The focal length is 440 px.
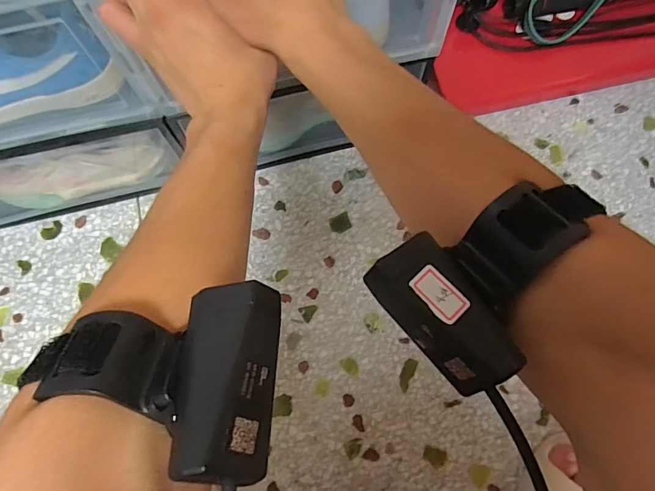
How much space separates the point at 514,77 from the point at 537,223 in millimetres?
653

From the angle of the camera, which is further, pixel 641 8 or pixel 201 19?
pixel 641 8

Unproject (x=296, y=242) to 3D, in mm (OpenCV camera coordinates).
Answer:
(-46, -5, 648)

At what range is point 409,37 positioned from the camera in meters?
0.51

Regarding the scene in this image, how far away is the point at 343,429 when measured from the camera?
0.58 m

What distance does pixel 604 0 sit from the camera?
2.225ft

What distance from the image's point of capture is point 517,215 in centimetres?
18.8

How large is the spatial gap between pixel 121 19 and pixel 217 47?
7.6cm

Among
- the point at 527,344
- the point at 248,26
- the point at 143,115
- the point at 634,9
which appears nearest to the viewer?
the point at 527,344

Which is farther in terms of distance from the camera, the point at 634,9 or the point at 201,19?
the point at 634,9

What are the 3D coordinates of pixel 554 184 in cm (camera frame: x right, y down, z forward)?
(10.6, -2.9, 20.6)

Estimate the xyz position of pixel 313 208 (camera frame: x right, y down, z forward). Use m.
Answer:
(-0.022, -0.056, 0.666)

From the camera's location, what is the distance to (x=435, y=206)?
221 mm

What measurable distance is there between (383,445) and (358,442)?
33 mm

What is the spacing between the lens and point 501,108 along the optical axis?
0.76 meters

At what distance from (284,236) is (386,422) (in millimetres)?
294

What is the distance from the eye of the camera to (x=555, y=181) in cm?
20.8

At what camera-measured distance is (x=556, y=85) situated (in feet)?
2.38

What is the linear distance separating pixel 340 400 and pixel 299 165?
35.0cm

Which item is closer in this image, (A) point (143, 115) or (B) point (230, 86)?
(B) point (230, 86)

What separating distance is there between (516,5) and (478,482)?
2.255ft

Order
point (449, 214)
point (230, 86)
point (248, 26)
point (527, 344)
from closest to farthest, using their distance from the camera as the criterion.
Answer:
point (527, 344) < point (449, 214) < point (248, 26) < point (230, 86)

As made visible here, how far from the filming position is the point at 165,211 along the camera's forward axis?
0.781ft
